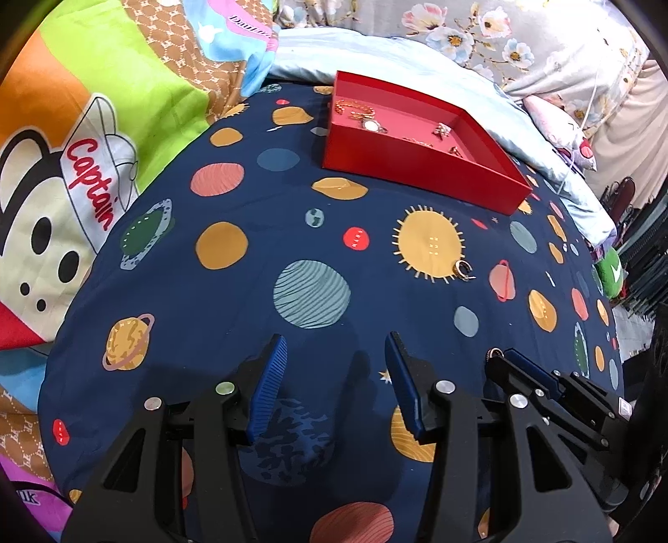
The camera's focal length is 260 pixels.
1. Need depth of pixel column 355, row 469 from the camera. A rough figure will do.
Close to 11 cm.
2. Which is nearer to the camera, would you say: pixel column 420, row 271 or pixel column 214, row 76?
Pixel column 420, row 271 is closer to the camera.
3. I'm trying to figure out if pixel column 364, row 348 or pixel column 487, row 277 is closer to the camera. Which?
Pixel column 364, row 348.
4. Distance, pixel column 364, row 348 to pixel column 487, row 277? A rough figure will do.
14 cm
5. how far between pixel column 355, row 469 and pixel column 403, row 197
A rough figure will do.
Just about 21 cm.
6. Compute the norm of the vector from pixel column 420, row 271 to pixel column 214, row 76. A rough figure will do.
~37 cm
7. What distance is pixel column 403, row 197 from the camera at? A rough figure will do.
About 21 cm from the camera.
